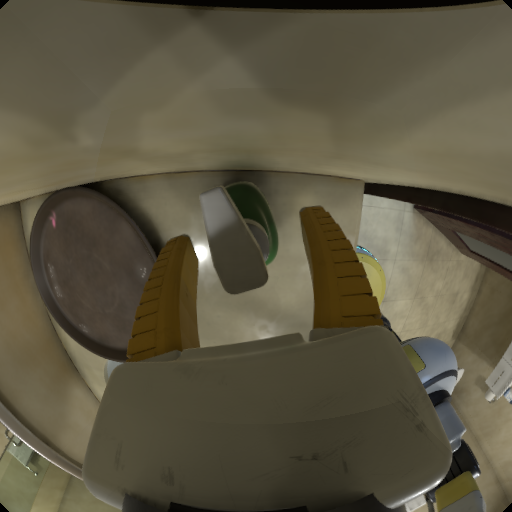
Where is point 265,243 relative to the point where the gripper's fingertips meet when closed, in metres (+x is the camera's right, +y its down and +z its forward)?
(0.013, 0.007, -0.044)

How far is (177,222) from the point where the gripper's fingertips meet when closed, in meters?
0.125

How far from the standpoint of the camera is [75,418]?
0.972 feet

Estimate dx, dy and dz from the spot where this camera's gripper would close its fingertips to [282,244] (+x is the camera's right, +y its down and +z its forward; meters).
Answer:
(0.040, 0.000, 0.095)

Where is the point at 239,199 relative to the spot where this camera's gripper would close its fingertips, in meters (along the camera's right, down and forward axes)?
(-0.005, -0.027, -0.013)

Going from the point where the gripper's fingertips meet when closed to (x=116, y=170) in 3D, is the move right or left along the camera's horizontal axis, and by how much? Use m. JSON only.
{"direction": "left", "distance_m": 0.098}

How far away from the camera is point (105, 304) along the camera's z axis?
0.942 feet

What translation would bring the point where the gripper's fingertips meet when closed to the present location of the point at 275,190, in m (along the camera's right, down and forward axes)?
(0.030, -0.061, 0.072)

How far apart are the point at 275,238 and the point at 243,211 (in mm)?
39

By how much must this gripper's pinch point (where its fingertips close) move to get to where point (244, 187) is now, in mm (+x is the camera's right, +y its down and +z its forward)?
(-2, -39, -7)

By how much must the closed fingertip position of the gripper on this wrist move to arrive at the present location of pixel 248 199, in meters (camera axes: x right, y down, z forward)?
(0.002, -0.027, -0.013)

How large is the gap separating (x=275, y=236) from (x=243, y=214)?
0.124 feet

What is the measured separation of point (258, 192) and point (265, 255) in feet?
0.206

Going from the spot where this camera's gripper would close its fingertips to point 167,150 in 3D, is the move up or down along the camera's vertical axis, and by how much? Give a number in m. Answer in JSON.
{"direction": "up", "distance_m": 0.029}

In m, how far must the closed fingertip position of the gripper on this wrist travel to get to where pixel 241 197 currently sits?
0.032

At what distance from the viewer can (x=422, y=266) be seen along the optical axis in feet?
3.822

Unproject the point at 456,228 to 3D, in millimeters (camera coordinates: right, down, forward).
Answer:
(1068, -146, 780)

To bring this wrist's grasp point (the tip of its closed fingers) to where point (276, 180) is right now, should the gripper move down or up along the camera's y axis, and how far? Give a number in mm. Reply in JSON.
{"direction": "up", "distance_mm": 73}

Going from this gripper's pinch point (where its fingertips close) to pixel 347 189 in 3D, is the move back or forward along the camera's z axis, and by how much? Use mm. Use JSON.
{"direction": "forward", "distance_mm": 72}

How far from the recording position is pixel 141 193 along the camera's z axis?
0.774ft
